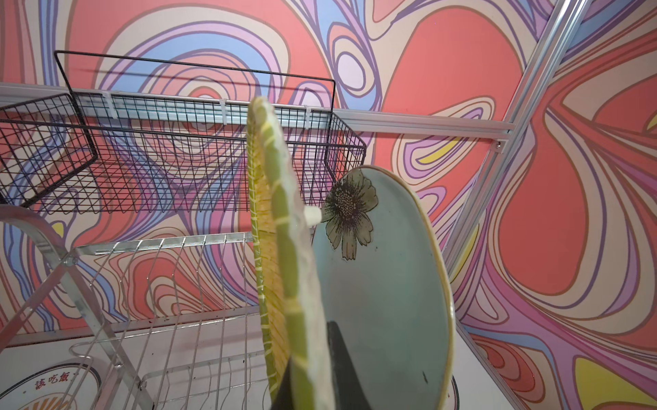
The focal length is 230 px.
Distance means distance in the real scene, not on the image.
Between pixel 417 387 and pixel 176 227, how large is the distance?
491 millimetres

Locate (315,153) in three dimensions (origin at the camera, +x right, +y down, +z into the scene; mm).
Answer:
(0, -90, 439)

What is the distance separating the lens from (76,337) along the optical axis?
50.1 centimetres

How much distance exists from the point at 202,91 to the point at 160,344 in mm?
496

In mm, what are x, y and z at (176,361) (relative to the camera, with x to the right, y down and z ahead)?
(-284, 303, 471)

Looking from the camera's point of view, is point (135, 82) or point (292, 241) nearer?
point (292, 241)

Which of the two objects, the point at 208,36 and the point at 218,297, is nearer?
the point at 208,36

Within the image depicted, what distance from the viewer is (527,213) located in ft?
1.594

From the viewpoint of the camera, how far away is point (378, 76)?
42.1 centimetres

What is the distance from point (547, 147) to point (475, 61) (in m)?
0.214

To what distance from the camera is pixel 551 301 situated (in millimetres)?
450

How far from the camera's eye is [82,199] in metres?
0.411

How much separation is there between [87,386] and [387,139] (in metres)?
0.715

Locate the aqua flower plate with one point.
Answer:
[384,284]

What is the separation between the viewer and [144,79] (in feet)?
1.161

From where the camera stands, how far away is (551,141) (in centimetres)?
44.4

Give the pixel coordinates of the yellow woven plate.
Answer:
[287, 248]

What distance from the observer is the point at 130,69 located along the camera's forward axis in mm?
345

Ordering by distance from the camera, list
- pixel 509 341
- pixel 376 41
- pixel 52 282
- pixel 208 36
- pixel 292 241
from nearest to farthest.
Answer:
pixel 292 241 → pixel 52 282 → pixel 208 36 → pixel 376 41 → pixel 509 341
